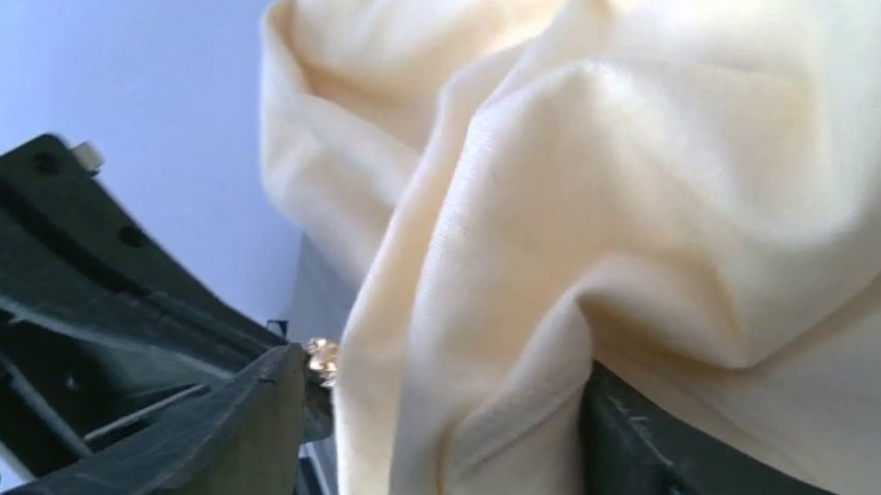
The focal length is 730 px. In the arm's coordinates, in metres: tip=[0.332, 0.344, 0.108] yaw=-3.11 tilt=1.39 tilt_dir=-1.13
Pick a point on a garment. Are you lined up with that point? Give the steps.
Garment: at (705, 136)
Going straight down, the gripper lands at: (430, 371)
Error right in the picture ~ 0.051 m
Error up in the picture ~ 0.035 m
Picture right, in the arm's axes = (cos(yaw), sin(yaw)) = (cos(-3.11), sin(-3.11)) = (-1.000, -0.032)
Picture up, in the arm's axes = (-sin(yaw), cos(yaw)) = (0.032, -1.000)
Move = error right * picture right + error up * picture up = 0.051 * (-1.000, -0.032) + 0.035 * (0.032, -1.000) = (-0.050, -0.037) m
New position = tip + move = (0.332, 0.344) + (-0.050, -0.037) = (0.282, 0.307) m
Length of the move = sqrt((-0.050)**2 + (-0.037)**2) = 0.062 m
Lined up (within 0.02 m)? 0.062 >= 0.02, so no
